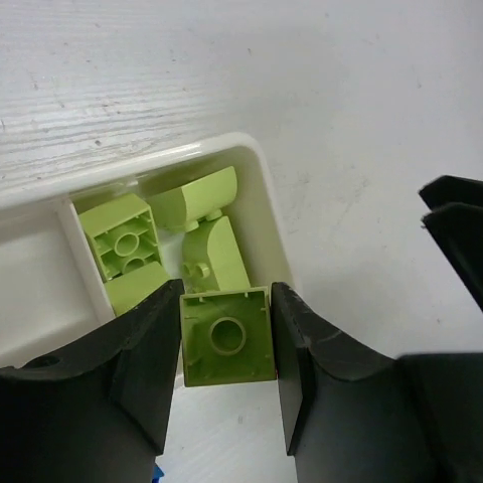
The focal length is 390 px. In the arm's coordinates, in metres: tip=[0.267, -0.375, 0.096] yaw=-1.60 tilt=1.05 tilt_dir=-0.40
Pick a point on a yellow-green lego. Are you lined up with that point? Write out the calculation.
Yellow-green lego: pixel (180, 206)
Going straight down, the gripper lands at: (233, 289)
Offset right in the picture ≈ -0.003 m
Offset up in the picture ≈ 0.038 m
Picture right, in the arm's axes = (cos(yaw), sin(yaw)) = (cos(-1.60), sin(-1.60)) = (-0.029, -1.000)
Picture up, in the arm's axes = (-sin(yaw), cos(yaw)) = (1.000, -0.029)
Move = offset right × picture right + offset up × picture up = -0.003 × (-0.029, -1.000) + 0.038 × (1.000, -0.029) = (0.038, 0.002) m
Goal = tip + move = (0.267, -0.375) + (0.038, 0.002) = (0.305, -0.373) m
Length of the move = √(0.038² + 0.002²) = 0.038 m
Lined up (within 0.02 m)? 0.038 ≥ 0.02, so no
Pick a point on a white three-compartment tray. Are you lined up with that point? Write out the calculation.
White three-compartment tray: pixel (15, 291)
Going straight down, the gripper lands at: (233, 289)
Offset right in the picture ≈ -0.071 m
Offset up in the picture ≈ -0.002 m
Picture right, in the arm's axes = (cos(yaw), sin(yaw)) = (cos(-1.60), sin(-1.60)) = (-0.029, -1.000)
Picture up, in the arm's axes = (-sin(yaw), cos(yaw)) = (1.000, -0.029)
Move = offset right × picture right + offset up × picture up = -0.071 × (-0.029, -1.000) + (-0.002) × (1.000, -0.029) = (0.000, 0.071) m
Goal = tip + move = (0.267, -0.375) + (0.000, 0.071) = (0.267, -0.304) m
Length of the move = √(0.000² + 0.071²) = 0.071 m
Lined up (within 0.02 m)? 0.071 ≥ 0.02, so no
